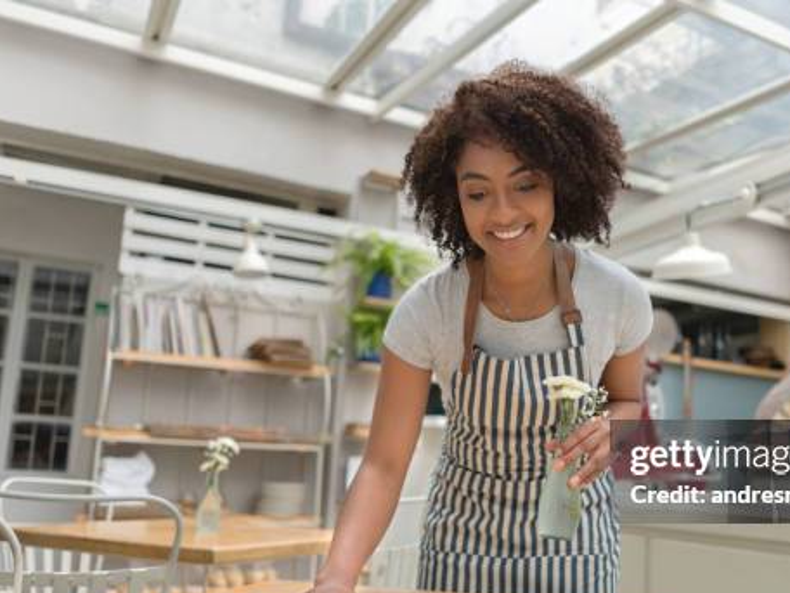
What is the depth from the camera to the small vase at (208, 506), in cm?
285.0
